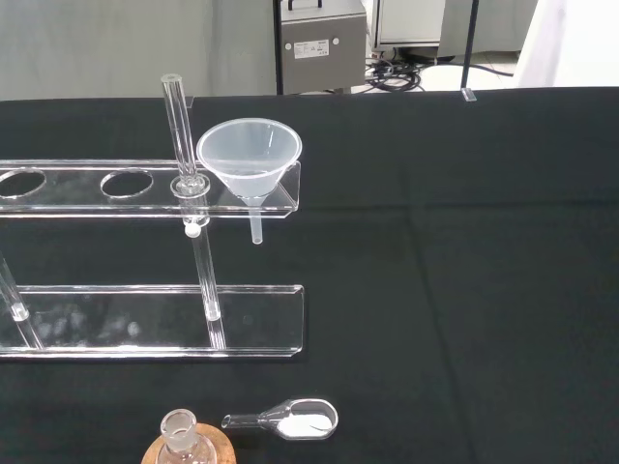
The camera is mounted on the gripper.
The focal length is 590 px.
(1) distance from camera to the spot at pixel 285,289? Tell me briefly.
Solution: 682 mm or so.
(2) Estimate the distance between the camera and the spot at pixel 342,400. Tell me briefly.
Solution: Around 570 mm.
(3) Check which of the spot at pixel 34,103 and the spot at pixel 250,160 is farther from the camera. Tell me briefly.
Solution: Looks like the spot at pixel 34,103.
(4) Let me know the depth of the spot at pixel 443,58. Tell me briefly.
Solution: 2814 mm, roughly.
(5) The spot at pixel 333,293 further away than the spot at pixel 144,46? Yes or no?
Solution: No.
